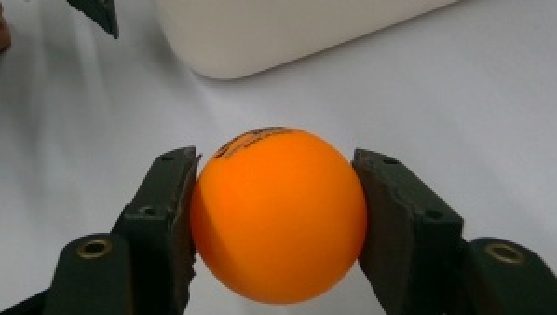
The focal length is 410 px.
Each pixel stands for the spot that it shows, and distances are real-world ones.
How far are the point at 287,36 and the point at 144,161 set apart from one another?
94mm

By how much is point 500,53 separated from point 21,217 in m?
0.258

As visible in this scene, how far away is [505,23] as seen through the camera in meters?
0.239

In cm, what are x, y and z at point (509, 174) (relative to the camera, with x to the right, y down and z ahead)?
(10.0, 0.7, 18.9)

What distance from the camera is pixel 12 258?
171 millimetres

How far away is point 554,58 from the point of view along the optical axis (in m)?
0.225

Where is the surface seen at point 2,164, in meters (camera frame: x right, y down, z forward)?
(-0.144, 0.004, 0.196)

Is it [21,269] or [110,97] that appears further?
[110,97]

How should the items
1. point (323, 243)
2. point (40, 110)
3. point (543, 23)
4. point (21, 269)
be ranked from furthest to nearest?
point (543, 23)
point (40, 110)
point (21, 269)
point (323, 243)

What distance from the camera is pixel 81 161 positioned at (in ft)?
0.647

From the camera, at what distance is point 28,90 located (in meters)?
0.222

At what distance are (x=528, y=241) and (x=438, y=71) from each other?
9.4cm

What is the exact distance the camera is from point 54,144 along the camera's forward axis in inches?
7.98

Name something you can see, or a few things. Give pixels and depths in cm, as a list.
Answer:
- orange ping-pong ball (278, 213): 6.5 cm

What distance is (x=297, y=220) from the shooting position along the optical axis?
66 mm

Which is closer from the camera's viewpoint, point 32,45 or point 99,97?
point 99,97

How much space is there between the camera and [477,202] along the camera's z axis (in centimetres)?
18.2

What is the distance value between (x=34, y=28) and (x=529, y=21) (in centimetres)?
30.1
